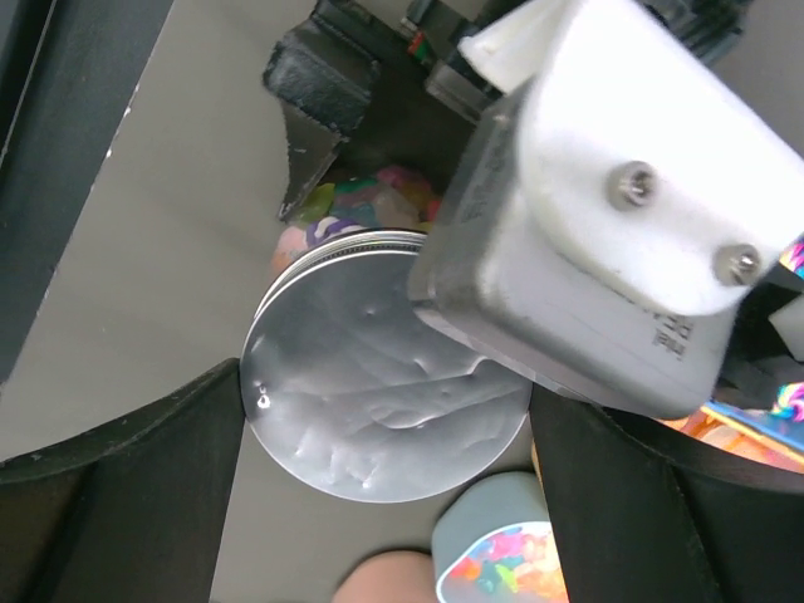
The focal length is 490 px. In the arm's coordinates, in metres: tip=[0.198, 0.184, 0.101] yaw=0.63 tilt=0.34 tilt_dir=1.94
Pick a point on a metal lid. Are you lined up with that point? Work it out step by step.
Metal lid: at (367, 402)
Where the gripper would land: (389, 372)
Gap right in the picture ≈ -0.008 m
Gap up in the picture ≈ -0.001 m
Picture right, in the arm's axes = (cos(yaw), sin(yaw)) = (cos(0.63), sin(0.63)) = (0.808, 0.589)
Picture up, in the arm's axes = (-sin(yaw), cos(yaw)) = (-0.589, 0.808)
Move = gap right × picture right + gap up × picture up = -0.008 × (0.808, 0.589) + (-0.001) × (-0.589, 0.808) = (-0.006, -0.006) m
Target = tip + move = (0.198, 0.184) + (-0.006, -0.006) = (0.192, 0.178) m
Distance to move = √((-0.006)² + (-0.006)²) = 0.008 m
Lined up (within 0.02 m)? 0.008 < 0.02, so yes
